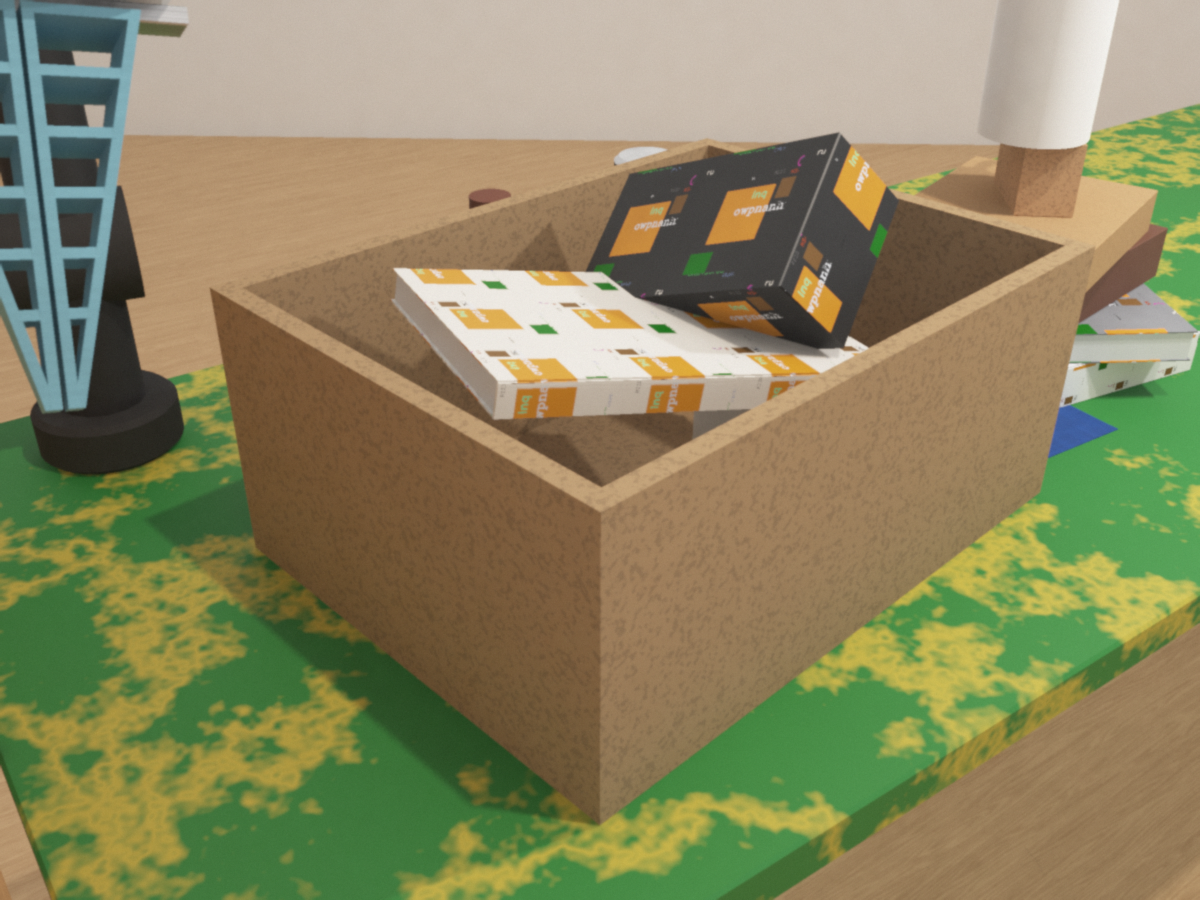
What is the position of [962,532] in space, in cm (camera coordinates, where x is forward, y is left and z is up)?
(71.4, -21.6, -4.9)

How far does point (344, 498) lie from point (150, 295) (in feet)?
9.035

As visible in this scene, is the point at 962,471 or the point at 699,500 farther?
the point at 962,471

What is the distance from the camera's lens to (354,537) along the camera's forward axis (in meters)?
0.620

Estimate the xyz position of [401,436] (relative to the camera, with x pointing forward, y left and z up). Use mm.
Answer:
(545, 90, 6)

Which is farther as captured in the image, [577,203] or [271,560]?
[577,203]

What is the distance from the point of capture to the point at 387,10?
13.534 feet

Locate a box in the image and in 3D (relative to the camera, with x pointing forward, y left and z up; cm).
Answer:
(754,238), at (64.0, -8.3, 11.3)

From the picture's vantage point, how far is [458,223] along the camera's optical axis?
72.7 centimetres

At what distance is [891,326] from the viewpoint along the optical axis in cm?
80.4

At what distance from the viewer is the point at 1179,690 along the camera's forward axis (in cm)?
183.7

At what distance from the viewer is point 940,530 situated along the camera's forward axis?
0.689 metres

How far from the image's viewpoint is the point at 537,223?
30.45 inches

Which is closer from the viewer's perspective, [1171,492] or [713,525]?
[713,525]

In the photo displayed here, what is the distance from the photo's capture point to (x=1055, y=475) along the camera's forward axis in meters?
0.800

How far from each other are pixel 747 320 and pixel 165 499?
393 millimetres

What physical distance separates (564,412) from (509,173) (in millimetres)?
3570

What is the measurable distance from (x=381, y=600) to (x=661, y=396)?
0.182 meters
